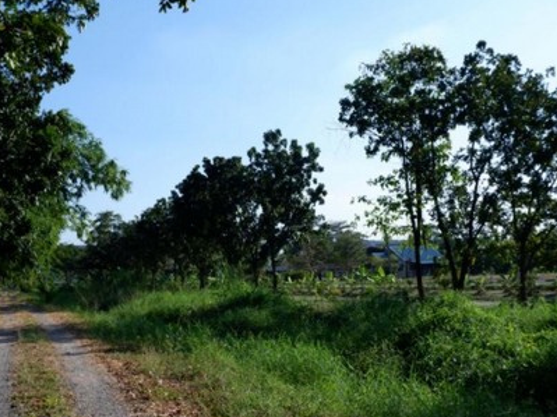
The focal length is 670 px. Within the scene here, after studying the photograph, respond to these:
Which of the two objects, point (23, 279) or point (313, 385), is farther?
point (23, 279)

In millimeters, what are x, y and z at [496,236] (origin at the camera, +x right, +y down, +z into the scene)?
(6063, 792, 18814)

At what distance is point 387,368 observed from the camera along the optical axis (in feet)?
36.7

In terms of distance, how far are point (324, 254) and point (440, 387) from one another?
185 ft

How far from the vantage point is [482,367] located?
34.8 feet

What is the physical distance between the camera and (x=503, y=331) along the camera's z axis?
40.5ft

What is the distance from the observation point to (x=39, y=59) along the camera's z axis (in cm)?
1037

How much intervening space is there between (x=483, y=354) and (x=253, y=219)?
29.2m

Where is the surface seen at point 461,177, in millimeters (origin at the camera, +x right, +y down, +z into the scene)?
(4986, -824, 18473)

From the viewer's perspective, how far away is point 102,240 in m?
64.2

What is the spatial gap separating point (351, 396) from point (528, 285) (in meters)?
13.7

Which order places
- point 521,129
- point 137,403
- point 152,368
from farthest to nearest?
point 521,129
point 152,368
point 137,403

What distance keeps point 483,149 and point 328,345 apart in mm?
7750

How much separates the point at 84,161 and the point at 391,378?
57.8 ft

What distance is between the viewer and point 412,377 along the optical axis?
1039cm

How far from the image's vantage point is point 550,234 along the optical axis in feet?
60.6

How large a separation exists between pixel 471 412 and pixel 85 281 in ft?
110

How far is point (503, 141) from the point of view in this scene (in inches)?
707

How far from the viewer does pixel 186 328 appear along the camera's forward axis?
17.1 m

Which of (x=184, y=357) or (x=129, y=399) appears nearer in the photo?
(x=129, y=399)

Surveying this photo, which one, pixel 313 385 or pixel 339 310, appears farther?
pixel 339 310

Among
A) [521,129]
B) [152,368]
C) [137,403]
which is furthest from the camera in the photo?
[521,129]

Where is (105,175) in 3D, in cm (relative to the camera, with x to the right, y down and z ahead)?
(-655, -126, 2510)
